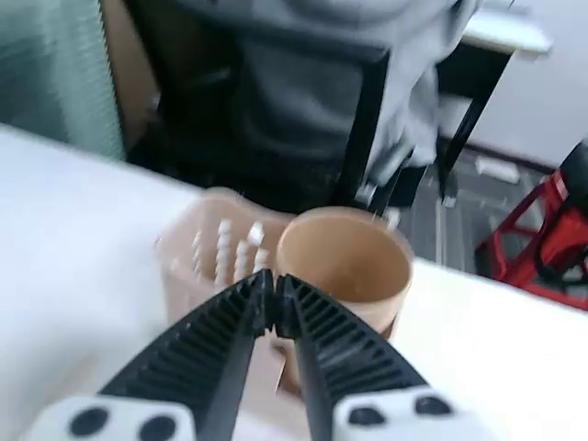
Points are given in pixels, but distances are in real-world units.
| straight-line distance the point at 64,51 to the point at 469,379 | 0.936 m. |
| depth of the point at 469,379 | 0.384 m. |
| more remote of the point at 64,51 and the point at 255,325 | The point at 64,51. |
